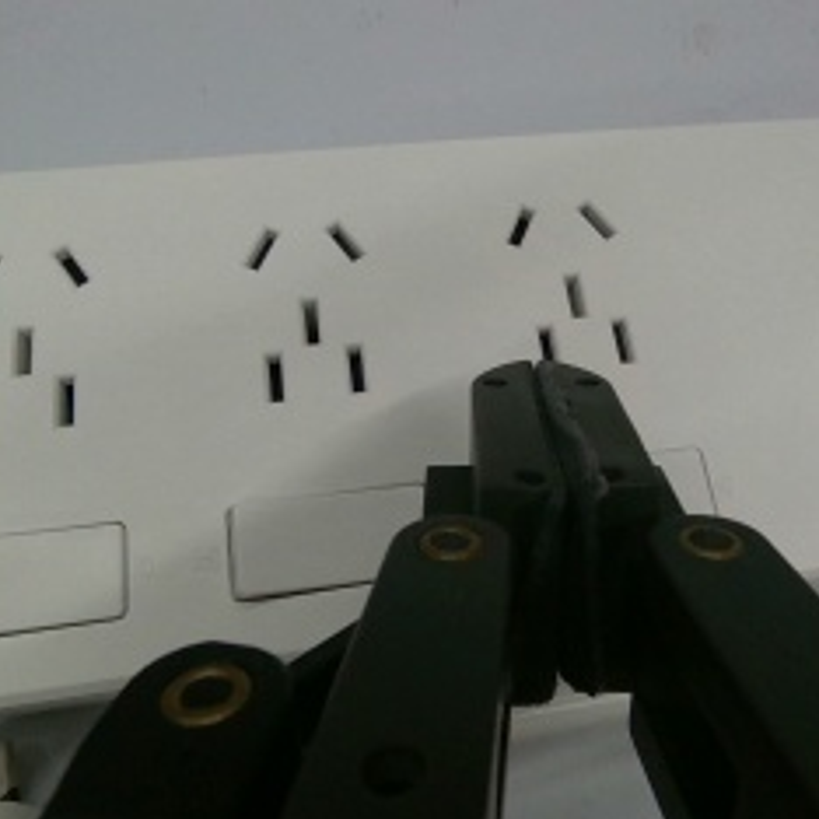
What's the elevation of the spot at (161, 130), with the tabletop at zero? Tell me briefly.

It's 0.000 meters up.

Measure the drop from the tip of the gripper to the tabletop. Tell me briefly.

The drop is 0.031 meters.

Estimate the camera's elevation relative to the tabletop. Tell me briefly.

The camera is at 0.136 meters.

